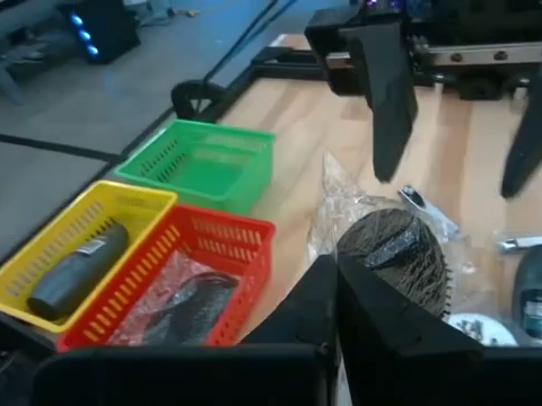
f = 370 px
(1) is the point at (414, 196) further away than 200 mm from cam
Solution: Yes
(2) the camera and the point at (47, 299) more than 500 mm apart?
Solution: No
(3) What's the camera depth reading for the point at (208, 51) in mm? No need to be exact. Digits only.
Solution: 3185
(4) what depth is the point at (361, 361) at
Give it in mm. No need to be exact. Digits only.
Solution: 75
(5) please estimate depth for the point at (122, 96)
Give it in mm. No need to be exact. Digits only.
Solution: 2841
(6) depth from camera for the point at (251, 134)
Give it in mm. No need to be exact. Digits only.
Solution: 439
